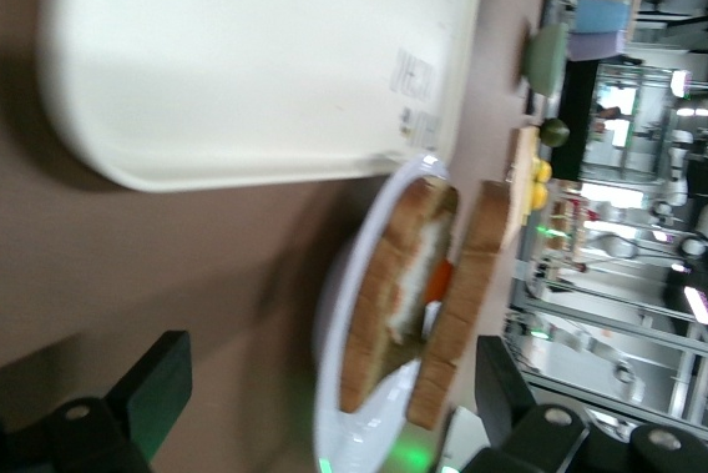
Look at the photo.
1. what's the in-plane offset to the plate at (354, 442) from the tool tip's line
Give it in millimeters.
3 to the right; 115 down
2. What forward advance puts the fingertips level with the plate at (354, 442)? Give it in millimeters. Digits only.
129
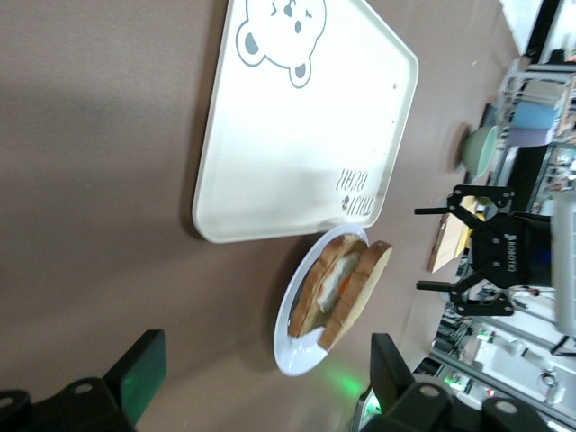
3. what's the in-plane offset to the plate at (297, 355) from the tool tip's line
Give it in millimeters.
19 to the right; 147 down
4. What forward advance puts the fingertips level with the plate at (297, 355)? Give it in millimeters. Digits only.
295
